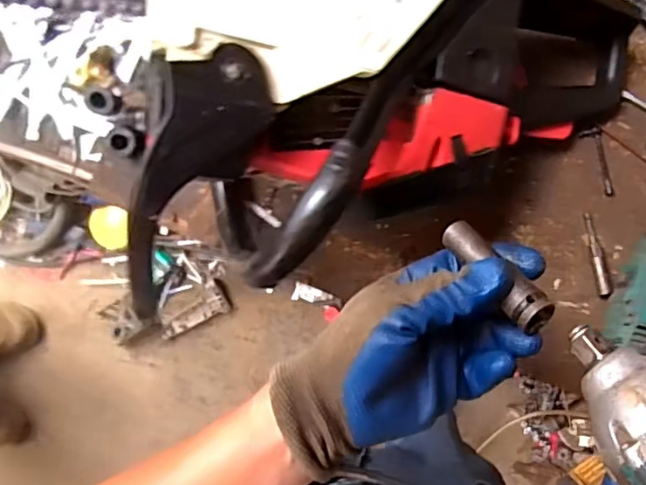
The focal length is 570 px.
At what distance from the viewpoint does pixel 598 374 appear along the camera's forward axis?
239 mm

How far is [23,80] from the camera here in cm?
61.1

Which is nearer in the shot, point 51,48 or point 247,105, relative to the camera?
point 247,105

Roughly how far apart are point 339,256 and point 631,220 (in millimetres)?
282

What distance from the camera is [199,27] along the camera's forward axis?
0.357 meters

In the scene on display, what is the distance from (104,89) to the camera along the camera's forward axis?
0.584m

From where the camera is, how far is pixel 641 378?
8.81 inches

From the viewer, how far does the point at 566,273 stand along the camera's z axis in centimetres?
51.2

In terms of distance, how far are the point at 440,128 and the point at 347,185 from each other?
9.3 cm

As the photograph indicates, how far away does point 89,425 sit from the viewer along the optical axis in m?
1.412

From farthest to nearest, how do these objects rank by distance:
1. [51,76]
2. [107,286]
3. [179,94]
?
[107,286], [51,76], [179,94]

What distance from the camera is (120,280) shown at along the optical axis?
1438 millimetres

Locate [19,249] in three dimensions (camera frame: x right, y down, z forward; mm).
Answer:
(-646, 31, 1472)

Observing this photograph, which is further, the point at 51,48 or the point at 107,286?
the point at 107,286

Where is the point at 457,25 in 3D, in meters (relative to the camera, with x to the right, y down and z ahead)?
(0.095, -0.145, 0.396)

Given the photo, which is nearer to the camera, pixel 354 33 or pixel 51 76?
pixel 354 33

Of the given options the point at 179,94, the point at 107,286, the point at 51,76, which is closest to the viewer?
the point at 179,94

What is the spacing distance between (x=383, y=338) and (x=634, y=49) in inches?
16.87

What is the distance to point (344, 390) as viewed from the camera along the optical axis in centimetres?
29.4

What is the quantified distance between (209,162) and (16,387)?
130.0 centimetres

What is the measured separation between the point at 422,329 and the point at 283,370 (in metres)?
0.078

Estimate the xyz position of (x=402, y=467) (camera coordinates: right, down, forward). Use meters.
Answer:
(0.079, 0.219, 0.534)

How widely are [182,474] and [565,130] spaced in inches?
16.48
